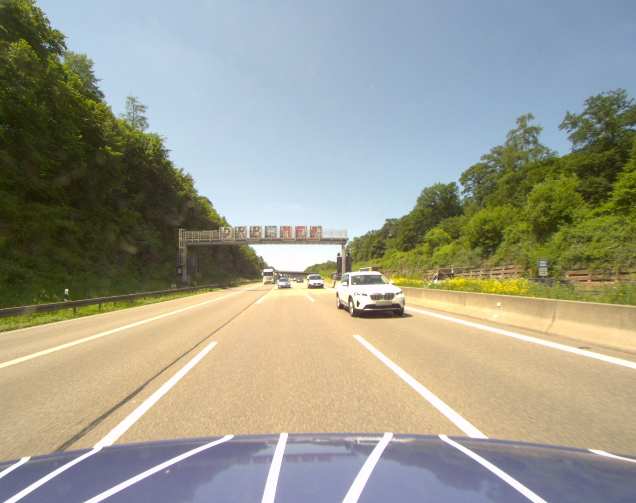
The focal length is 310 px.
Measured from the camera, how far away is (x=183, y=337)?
8384 mm

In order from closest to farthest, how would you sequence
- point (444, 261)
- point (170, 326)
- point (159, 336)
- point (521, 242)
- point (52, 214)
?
1. point (159, 336)
2. point (170, 326)
3. point (52, 214)
4. point (521, 242)
5. point (444, 261)

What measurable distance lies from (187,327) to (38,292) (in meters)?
12.1

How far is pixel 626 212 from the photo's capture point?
3204 centimetres

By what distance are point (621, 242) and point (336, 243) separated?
85.6 ft

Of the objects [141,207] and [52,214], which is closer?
[52,214]

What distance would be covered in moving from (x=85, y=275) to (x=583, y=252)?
45.5 m

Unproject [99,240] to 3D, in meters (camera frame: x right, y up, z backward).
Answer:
(-21.38, 1.08, -28.02)

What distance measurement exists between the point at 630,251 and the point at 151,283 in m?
43.5

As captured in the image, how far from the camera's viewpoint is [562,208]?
37.5m

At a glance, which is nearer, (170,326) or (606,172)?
(170,326)

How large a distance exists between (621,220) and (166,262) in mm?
50880

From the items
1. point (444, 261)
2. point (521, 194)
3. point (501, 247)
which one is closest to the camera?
point (501, 247)

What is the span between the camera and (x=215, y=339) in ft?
26.5

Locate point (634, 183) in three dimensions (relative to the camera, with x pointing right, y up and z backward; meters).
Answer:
(27.03, 5.60, -30.74)

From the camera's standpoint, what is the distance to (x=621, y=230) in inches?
1227

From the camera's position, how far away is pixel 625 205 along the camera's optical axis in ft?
103

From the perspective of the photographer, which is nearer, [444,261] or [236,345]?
[236,345]

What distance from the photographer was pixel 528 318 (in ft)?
27.4

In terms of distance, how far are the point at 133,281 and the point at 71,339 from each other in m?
20.8

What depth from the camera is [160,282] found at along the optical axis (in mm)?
32438

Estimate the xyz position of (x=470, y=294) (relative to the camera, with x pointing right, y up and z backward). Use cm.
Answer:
(529, -157, -1154)

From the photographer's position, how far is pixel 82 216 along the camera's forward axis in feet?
92.6
